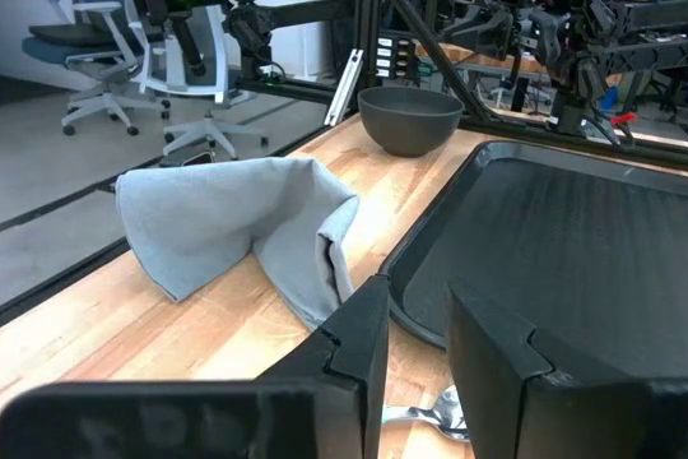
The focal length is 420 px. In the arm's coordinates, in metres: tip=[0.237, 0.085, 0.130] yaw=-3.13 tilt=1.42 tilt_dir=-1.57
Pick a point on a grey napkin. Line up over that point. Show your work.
Grey napkin: at (269, 205)
Going straight down, the gripper lands: below the picture
Gap right in the picture ≈ -0.099 m
Gap up in the picture ≈ 0.202 m
Picture right, in the arm's axes = (cos(yaw), sin(yaw)) = (cos(-3.13), sin(-3.13)) = (-1.000, -0.012)
Picture up, in the arm's axes = (-sin(yaw), cos(yaw)) = (0.012, -1.000)
Move = gap right · picture right + gap up · picture up = -0.099 · (-1.000, -0.012) + 0.202 · (0.012, -1.000) = (0.101, -0.201) m
Goal = tip + move = (0.237, 0.085) + (0.101, -0.201) = (0.338, -0.116) m
Distance to move = √(0.101² + (-0.201)²) = 0.225 m
Lined up before moving (within 0.02 m)? 0.225 ≥ 0.02, so no
